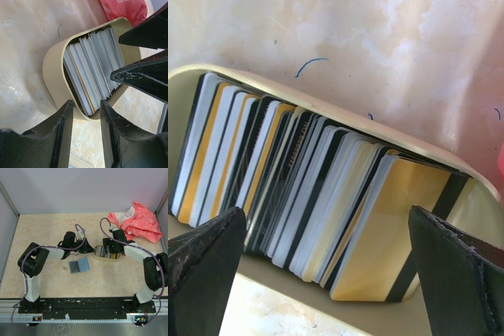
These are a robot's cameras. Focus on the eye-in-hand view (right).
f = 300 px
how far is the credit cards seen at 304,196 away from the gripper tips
roughly 1.4 centimeters
